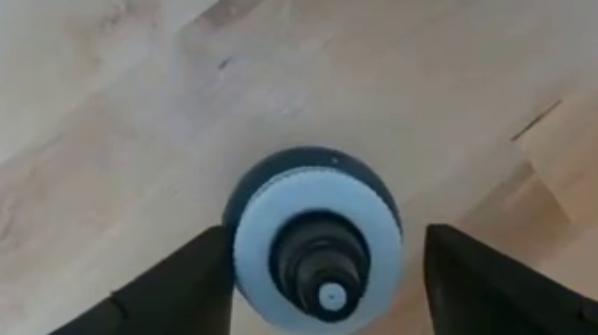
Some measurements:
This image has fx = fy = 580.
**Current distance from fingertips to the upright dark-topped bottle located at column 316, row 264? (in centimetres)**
Estimated at 1.1 centimetres.

